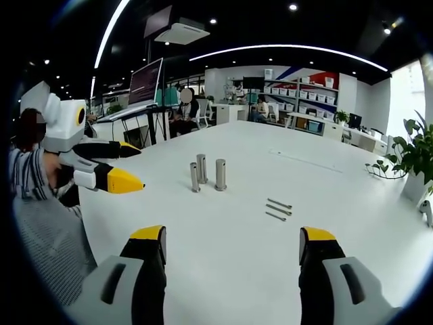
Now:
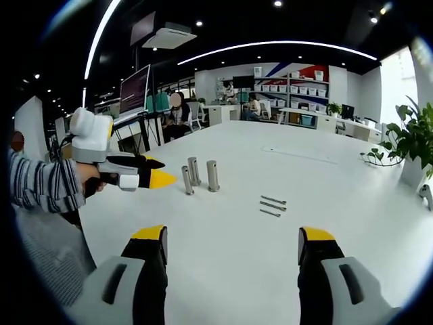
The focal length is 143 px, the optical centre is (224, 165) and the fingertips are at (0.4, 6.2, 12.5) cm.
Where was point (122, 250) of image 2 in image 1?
[121, 250]
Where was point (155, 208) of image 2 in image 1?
[160, 204]
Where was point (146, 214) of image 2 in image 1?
[151, 210]
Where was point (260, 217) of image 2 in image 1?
[265, 220]
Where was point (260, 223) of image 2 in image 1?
[265, 225]
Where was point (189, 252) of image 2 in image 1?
[193, 251]
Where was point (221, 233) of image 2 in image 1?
[226, 233]
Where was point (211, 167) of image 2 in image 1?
[220, 166]
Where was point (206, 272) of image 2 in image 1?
[208, 272]
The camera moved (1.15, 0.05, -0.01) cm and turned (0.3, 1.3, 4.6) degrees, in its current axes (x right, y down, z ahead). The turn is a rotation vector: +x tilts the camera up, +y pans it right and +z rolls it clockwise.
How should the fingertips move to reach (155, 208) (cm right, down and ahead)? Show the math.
Same point in image 1: (160, 204)
Lens distortion: too large to triangulate
Depth ≈ 25.1 cm
Right of the camera ≈ -13.8 cm
Down from the camera ≈ 8.6 cm
Offset = (right, down, depth) - fingertips = (-13.8, 8.6, 25.1) - (0.4, 6.2, 12.5) = (-14.2, 2.4, 12.6) cm
Between the fingers? no
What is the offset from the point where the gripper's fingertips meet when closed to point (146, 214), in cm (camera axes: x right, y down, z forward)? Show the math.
Same point in image 1: (151, 210)
Lens distortion: too large to triangulate
Depth ≈ 23.4 cm
Right of the camera ≈ -15.1 cm
Down from the camera ≈ 9.5 cm
Offset = (right, down, depth) - fingertips = (-15.1, 9.5, 23.4) - (0.4, 6.2, 12.5) = (-15.5, 3.3, 10.9) cm
Between the fingers? no
